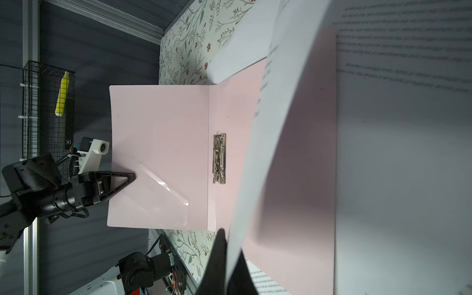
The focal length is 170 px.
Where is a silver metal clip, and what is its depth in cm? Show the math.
Position in the image: (218, 171)
Edge pixels: (218, 182), (219, 134)
Span in pixels = √((219 - 218)² + (182 - 134)²) = 48 px
Actual span ≈ 9.8 cm
Distance from the camera = focal length × actual span / span in pixels = 170 × 9.8 / 48 = 34.7 cm
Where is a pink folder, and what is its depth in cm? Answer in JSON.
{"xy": [168, 120], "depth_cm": 38.1}
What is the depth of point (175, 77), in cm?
55.6
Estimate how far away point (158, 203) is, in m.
0.382
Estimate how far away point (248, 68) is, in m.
0.293
